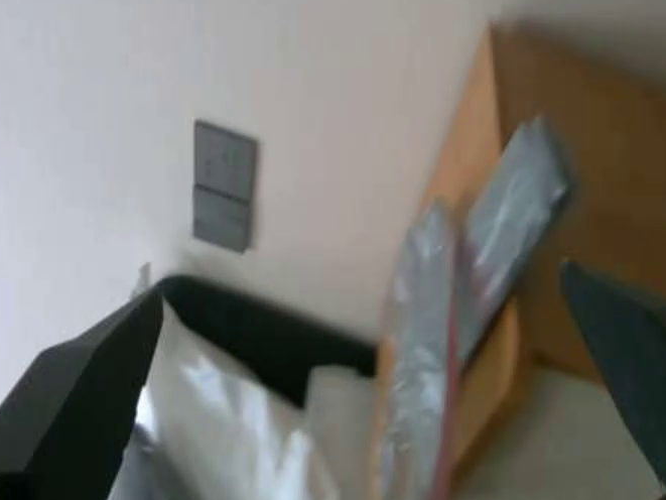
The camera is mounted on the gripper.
- how far apart the spot at (47, 32) and the spot at (557, 54)
Report lengths in metres. A rough figure will do. Reply in plain English.
- Estimated: 0.64 m.
- Is the distance from the camera to the spot at (202, 367) greater than the distance to the spot at (117, 84)?
- Yes
- How do the spot at (268, 410) and the spot at (249, 3) compare, which is closer to the camera? Reply in plain English.
- The spot at (249, 3), it seems.
- Kindly provide the distance between the spot at (297, 412) and the spot at (117, 84). Report lengths in metres. A rough figure will do. Reply in plain English.
- Close to 0.47 m.
- For this image, determine the depth of the spot at (297, 412). Report lengths in metres. A rough figure will do. Reply in plain English.
- 0.81 m.
- Please tell me the depth of the spot at (557, 54) as seen from the camera. Report lengths in metres. A rough figure will do. Reply in plain English.
- Around 0.53 m.
- how far away is the spot at (47, 32) from the camera in this shot
Report lengths in metres. A rough figure will do. Reply in plain English.
- I'd say 0.65 m.
